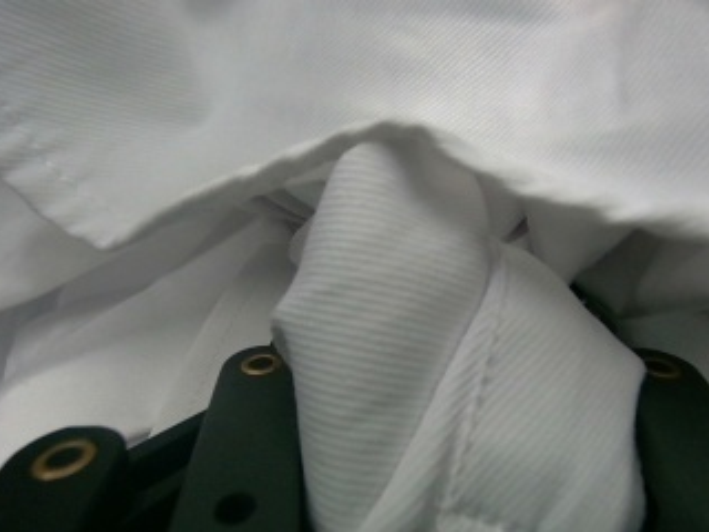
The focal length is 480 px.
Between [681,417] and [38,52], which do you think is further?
[38,52]

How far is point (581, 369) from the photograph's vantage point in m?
0.07

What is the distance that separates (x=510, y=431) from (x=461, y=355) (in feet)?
0.04

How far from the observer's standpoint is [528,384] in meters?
0.06

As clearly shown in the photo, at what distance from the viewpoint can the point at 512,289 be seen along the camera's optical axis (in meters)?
0.07

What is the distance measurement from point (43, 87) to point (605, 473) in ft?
0.43

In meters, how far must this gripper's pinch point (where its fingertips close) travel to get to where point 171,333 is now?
0.08

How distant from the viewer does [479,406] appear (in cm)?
6.0

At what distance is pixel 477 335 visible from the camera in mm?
65

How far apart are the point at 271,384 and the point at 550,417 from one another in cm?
4.1

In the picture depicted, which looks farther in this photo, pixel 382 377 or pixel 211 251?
pixel 211 251

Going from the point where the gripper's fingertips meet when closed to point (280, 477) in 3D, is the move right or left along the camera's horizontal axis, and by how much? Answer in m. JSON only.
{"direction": "left", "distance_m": 0.026}

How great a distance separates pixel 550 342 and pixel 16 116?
0.12 meters

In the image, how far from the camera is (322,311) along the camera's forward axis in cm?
6.4

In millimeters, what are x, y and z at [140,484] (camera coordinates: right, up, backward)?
(-30, -30, -68)

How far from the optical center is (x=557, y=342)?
0.07 m

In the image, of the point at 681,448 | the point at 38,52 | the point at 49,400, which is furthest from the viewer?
the point at 49,400

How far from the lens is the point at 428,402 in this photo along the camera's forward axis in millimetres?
63

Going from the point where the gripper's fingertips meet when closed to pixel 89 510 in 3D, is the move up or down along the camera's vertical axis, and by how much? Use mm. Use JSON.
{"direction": "down", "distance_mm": 21}

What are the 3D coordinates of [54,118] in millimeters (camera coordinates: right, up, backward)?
(-67, 33, -111)

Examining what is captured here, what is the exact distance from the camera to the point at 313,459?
6.2cm

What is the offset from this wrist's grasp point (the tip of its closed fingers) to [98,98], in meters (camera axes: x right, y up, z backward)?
(-0.076, 0.045, -0.002)

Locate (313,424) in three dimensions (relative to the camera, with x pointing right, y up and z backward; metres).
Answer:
(-0.005, -0.021, -0.063)

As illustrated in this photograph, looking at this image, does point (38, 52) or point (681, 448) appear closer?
point (681, 448)

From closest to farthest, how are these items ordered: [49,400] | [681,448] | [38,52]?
[681,448]
[38,52]
[49,400]

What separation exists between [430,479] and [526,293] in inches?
1.14
